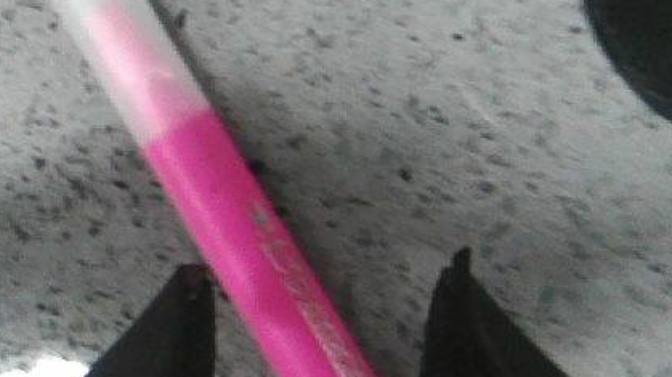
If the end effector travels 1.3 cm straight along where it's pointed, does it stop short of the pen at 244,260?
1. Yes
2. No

1.

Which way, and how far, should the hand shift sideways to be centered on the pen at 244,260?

Left 1.4 cm.

